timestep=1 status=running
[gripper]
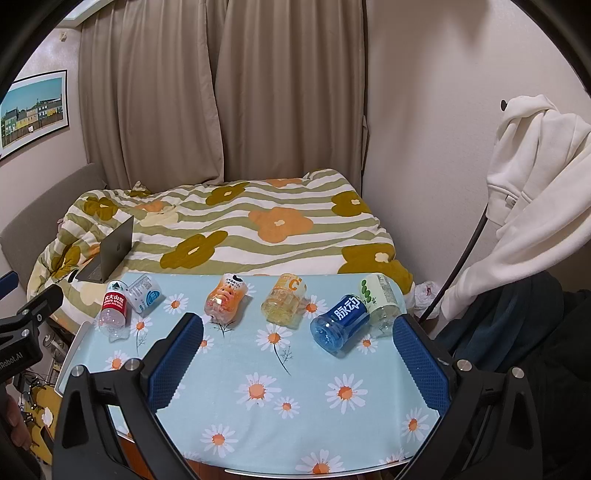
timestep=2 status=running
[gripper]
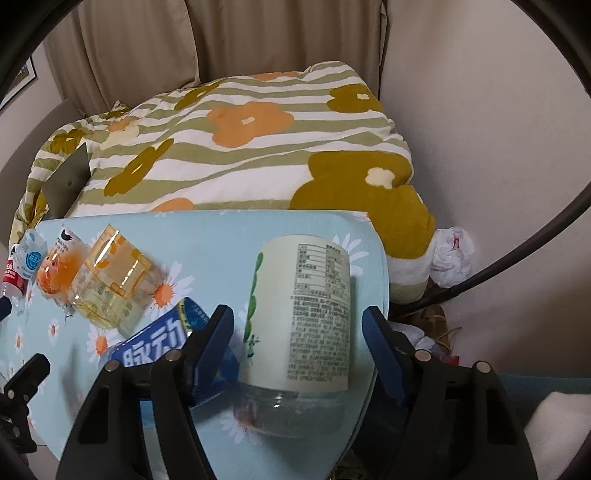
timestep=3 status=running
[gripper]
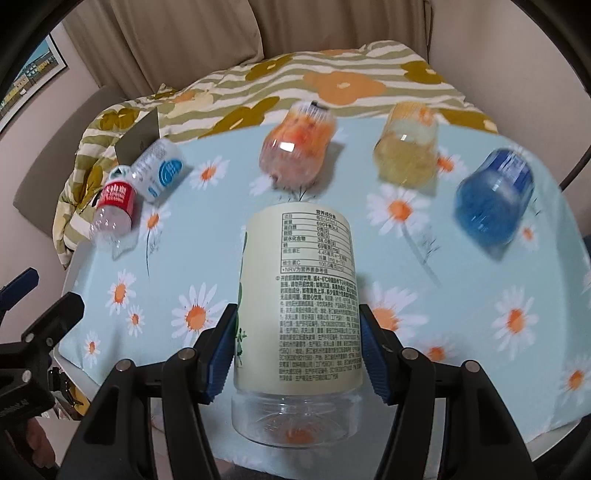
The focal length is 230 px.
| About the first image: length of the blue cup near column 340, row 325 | 101 mm |
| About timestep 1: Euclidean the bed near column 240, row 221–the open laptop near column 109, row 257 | 618 mm |
